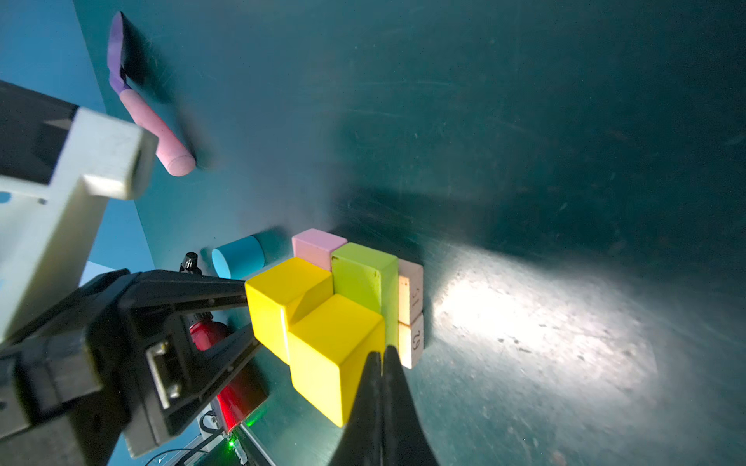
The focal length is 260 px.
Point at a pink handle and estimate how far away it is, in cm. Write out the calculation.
Location: (172, 152)
Edge pixels: (120, 93), (188, 173)
Apparent size = √((188 − 120)² + (173 − 93)²) = 105 px
Actual size ≈ 10.8 cm
Depth = focal length × actual size / apparent size = 260 × 10.8 / 105 = 26.7 cm
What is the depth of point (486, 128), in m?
0.099
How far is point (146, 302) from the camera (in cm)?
11.2
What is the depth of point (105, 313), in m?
0.100
